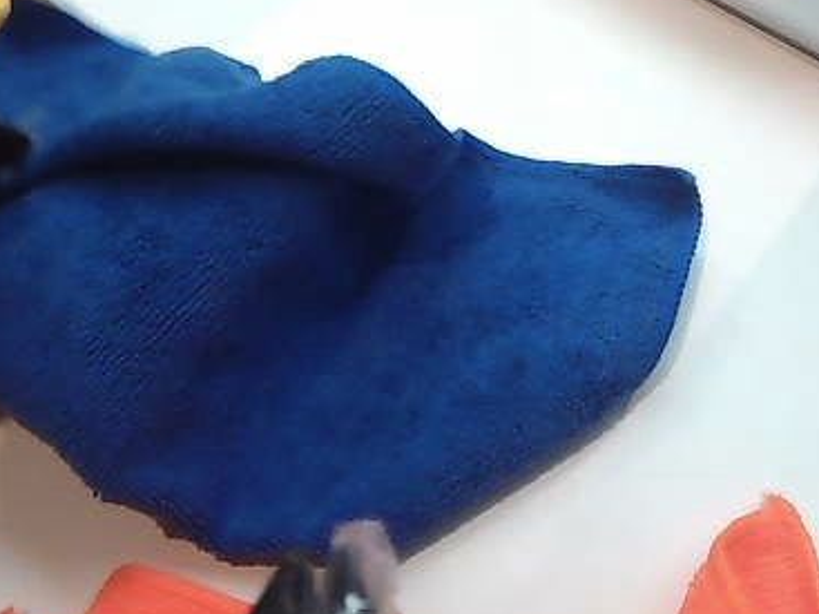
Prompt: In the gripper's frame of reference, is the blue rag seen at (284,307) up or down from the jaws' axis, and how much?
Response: The TCP, moving up or down in gripper coordinates to center on the blue rag seen at (284,307), needs to go 10.3 cm down.

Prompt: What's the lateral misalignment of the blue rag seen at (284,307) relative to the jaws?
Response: Roughly 3.3 cm left for the blue rag seen at (284,307).

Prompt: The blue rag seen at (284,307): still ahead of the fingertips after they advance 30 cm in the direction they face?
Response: No.

